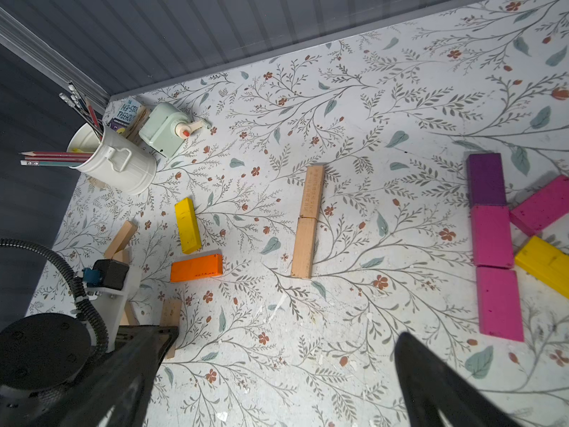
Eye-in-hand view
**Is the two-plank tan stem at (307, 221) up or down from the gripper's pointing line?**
down

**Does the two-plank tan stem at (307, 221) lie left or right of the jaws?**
right

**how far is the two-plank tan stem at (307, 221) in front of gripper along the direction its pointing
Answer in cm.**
22.6

